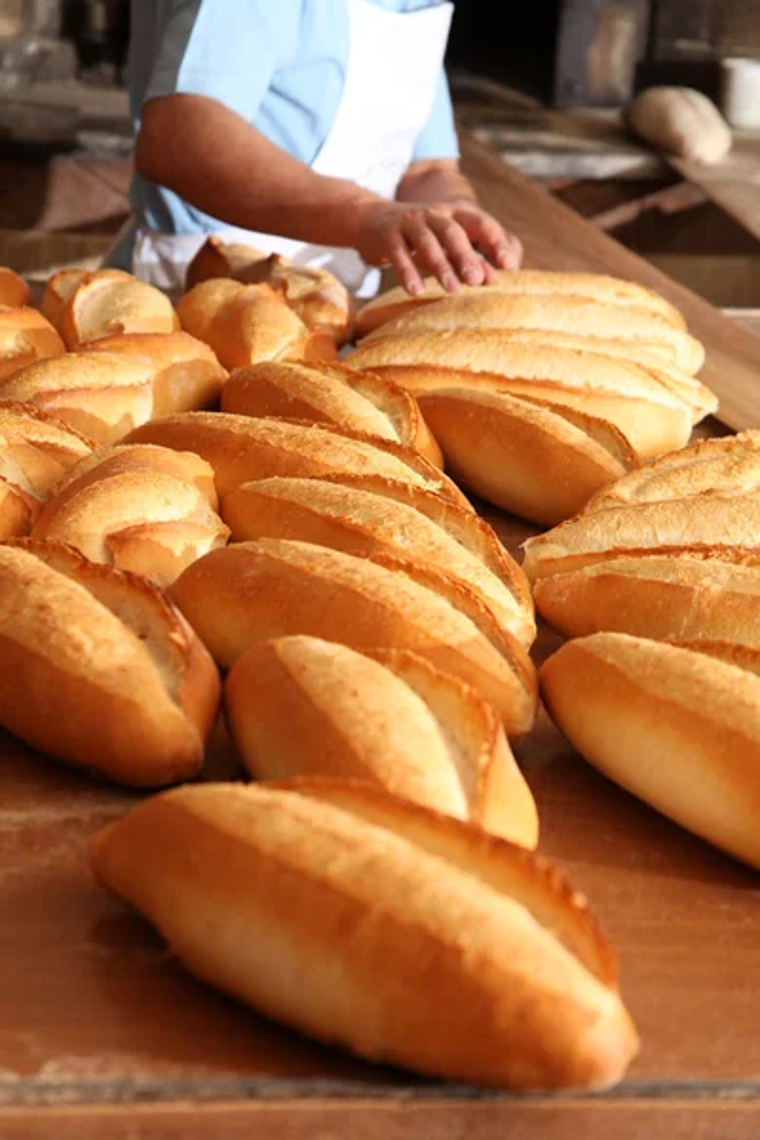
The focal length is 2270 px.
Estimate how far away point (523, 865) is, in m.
1.066
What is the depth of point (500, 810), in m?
1.123
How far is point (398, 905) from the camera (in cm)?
104.1
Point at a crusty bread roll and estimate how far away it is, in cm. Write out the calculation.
Position in the image: (377, 930)
Edge pixels: (111, 827), (635, 1032)
Size in pixels = sqrt((635 - 111)**2 + (1032 - 827)**2) = 563 px
Actual size ~ 26.0 cm
Depth = focal length * actual size / size in pixels = 2270 * 26.0 / 563 = 104.8 cm
